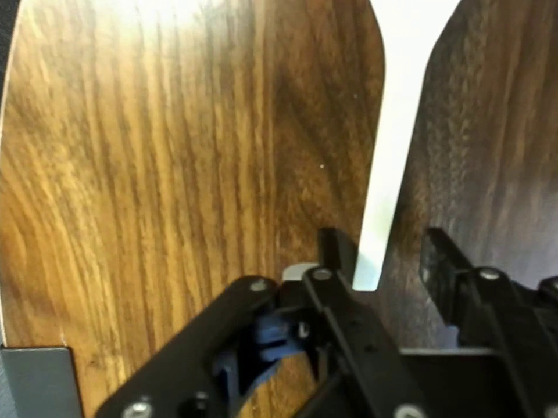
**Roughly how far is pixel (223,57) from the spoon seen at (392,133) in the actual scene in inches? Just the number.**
2.5

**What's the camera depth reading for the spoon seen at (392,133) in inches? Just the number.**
6.0

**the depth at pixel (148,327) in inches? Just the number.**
7.0

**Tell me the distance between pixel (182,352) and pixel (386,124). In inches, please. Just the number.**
4.1

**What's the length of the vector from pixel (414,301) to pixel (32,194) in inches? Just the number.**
6.1

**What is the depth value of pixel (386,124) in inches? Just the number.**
6.0

